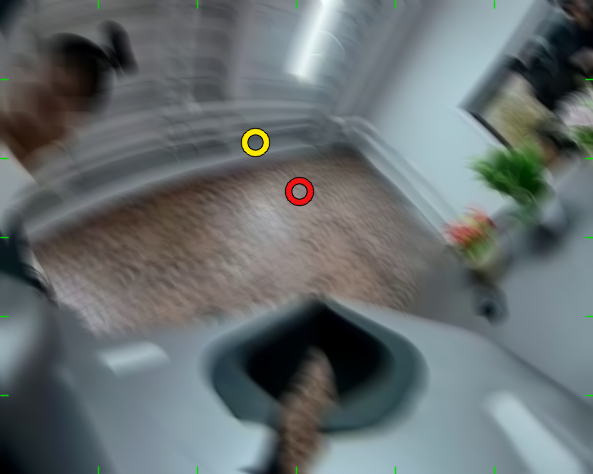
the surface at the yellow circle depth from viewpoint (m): 1.9
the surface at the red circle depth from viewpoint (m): 1.7
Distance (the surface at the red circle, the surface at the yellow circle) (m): 0.8
